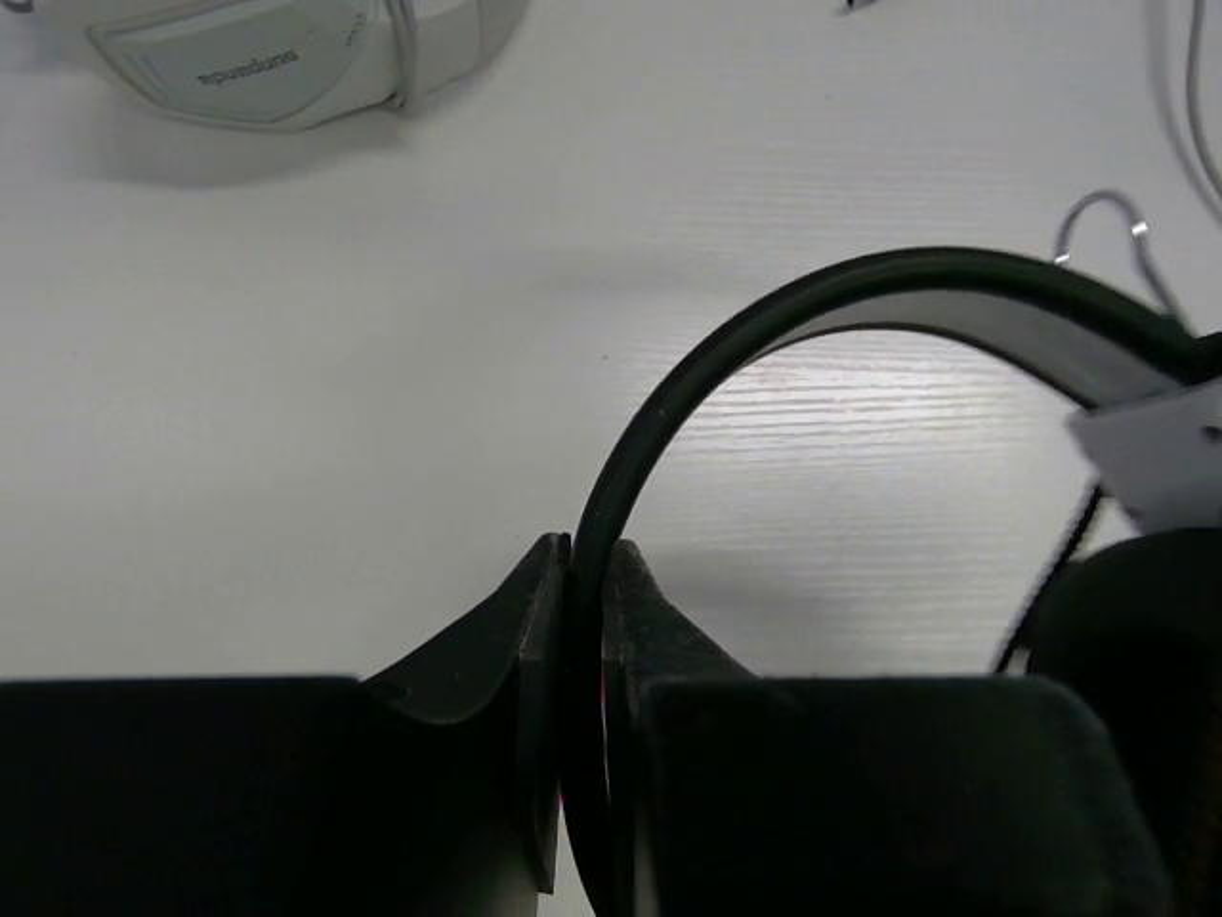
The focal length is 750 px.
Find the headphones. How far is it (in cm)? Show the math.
Position in the image: (260, 65)
Edges: (94, 64), (478, 64)
Size in pixels = 478 - 94 = 384 px
Actual size ~ 13.9 cm
Distance = focal length * actual size / size in pixels = 750 * 13.9 / 384 = 27.1 cm
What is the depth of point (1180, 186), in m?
0.320
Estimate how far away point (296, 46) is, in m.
0.261
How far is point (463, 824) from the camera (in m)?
0.058
